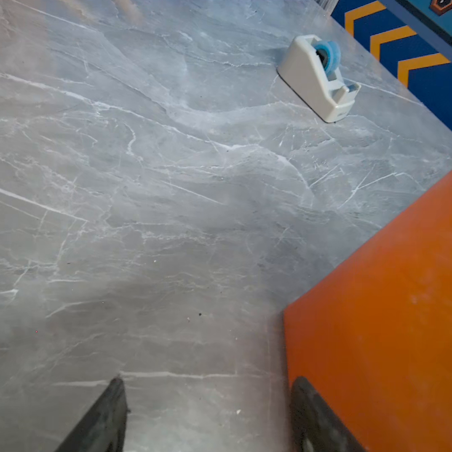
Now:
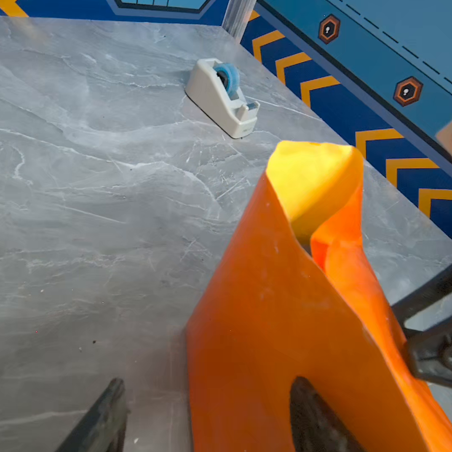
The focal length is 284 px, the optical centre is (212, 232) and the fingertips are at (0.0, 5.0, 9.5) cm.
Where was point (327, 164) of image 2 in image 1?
out of view
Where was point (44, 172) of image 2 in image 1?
[152, 149]
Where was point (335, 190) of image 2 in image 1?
out of view
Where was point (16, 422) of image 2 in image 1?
[139, 375]
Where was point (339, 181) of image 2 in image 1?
out of view
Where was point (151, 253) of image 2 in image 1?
[247, 236]
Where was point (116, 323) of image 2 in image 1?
[218, 300]
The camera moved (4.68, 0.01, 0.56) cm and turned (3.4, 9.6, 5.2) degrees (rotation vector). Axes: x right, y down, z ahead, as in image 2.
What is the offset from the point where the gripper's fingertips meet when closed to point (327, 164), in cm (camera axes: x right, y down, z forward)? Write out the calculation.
In image 1: out of view, so can't triangulate
Estimated depth ≈ 12.8 cm
Right of the camera ≈ 5.2 cm
Down from the camera ≈ -2.9 cm
Offset = (right, down, depth) − fingertips = (5.2, -2.9, 12.8) − (0.0, 5.0, 9.5) = (5.2, -7.9, 3.3) cm
Between the fingers? no
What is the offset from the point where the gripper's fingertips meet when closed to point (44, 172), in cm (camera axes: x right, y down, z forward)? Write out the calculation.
In image 1: (152, 149)
Lens distortion: small
Corrected for the turn = (152, 149) rotated by (-3.4, -9.6, -5.2) degrees = (94, 171)
Shift in x = 94 − 44 = 50 px
Pixels from centre = 94 − 212 = -118 px
Depth = (focal length × move right − pixels from centre × move ahead) / shift = (284 × 4.68 − (-118) × 0.56) / 50 = (1329.12 − (-66.08)) / 50 = 1395.2 / 50 = 27.9 cm
Right of the camera ≈ -16.4 cm
Down from the camera ≈ -5.5 cm
Offset = (right, down, depth) − fingertips = (-16.4, -5.5, 27.9) − (0.0, 5.0, 9.5) = (-16.4, -10.5, 18.4) cm
Between the fingers? no
